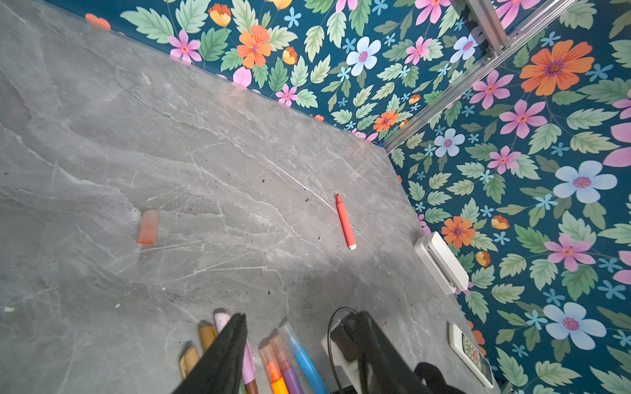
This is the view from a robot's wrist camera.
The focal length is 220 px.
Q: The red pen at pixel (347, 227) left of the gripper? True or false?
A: False
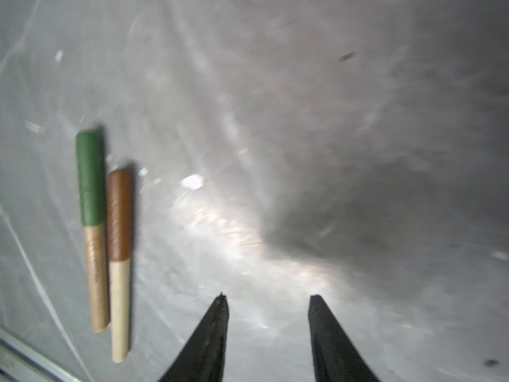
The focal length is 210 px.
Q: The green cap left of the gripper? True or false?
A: True
